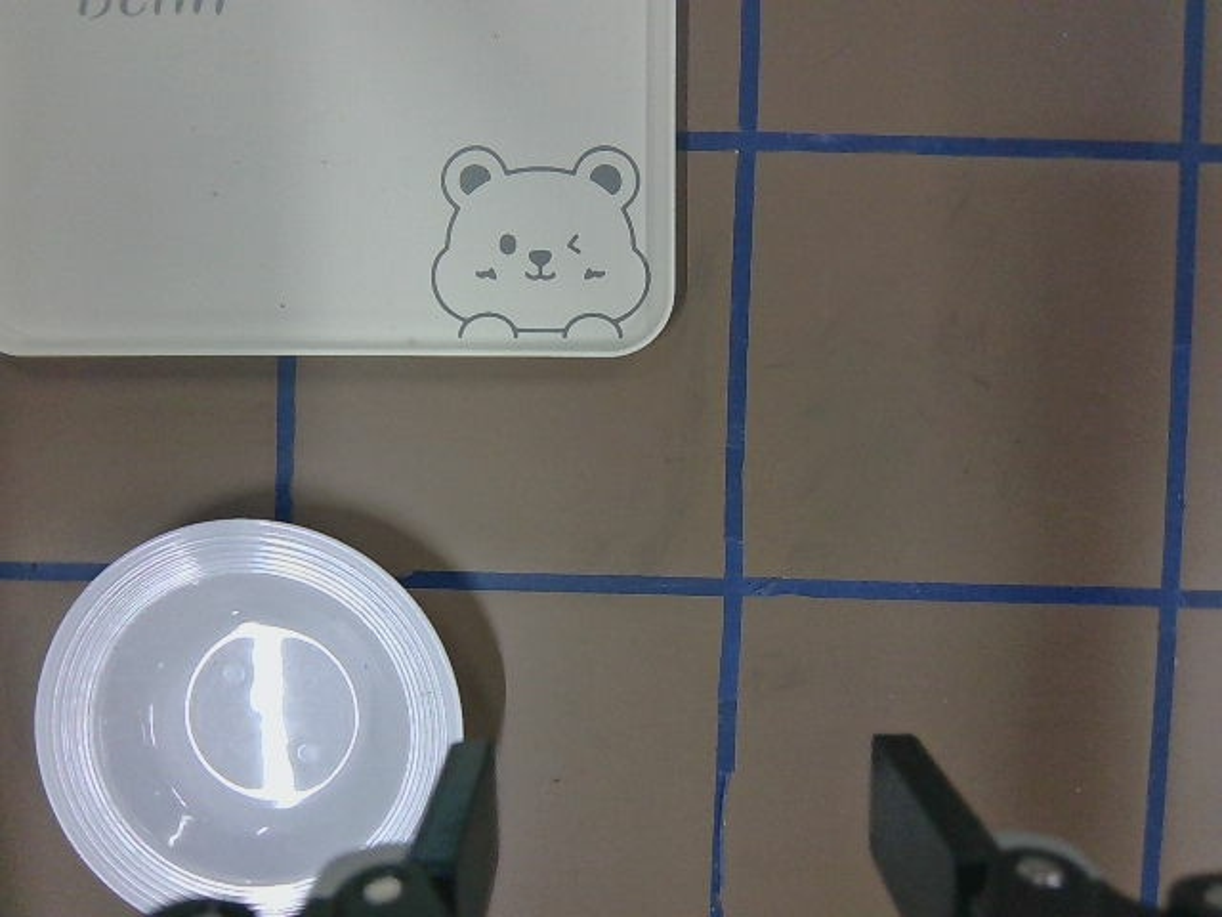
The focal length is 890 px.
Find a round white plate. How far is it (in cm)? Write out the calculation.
Pixel: (249, 721)
Endpoints: (61, 822), (417, 606)
Size in pixels = sqrt((417 - 61)^2 + (822 - 606)^2) = 416 px
True size: about 22.0 cm
Depth = focal length * true size / size in pixels = 890 * 22.0 / 416 = 47.1 cm
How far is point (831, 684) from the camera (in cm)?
48.3
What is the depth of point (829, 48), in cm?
46.8
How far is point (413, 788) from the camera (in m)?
0.46
